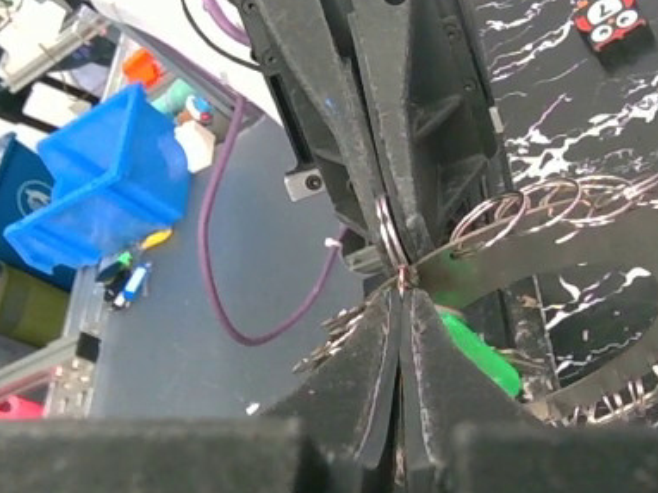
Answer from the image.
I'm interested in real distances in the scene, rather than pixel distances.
Point (217, 111) lies at a distance from point (259, 323) of about 327 millimeters.
In camera coordinates, point (259, 323) has a depth of 678 millimeters.
The scene depth at point (43, 57) is 1343 millimeters.
Of point (200, 147) and point (502, 231), the more remote from the camera is point (200, 147).
The estimated depth of point (512, 257) from the camera is 160 millimeters.
Measured in 3D, the distance from point (43, 57) to point (502, 231) is 1369 millimeters.
The camera sees point (159, 371) at a depth of 742 millimeters.
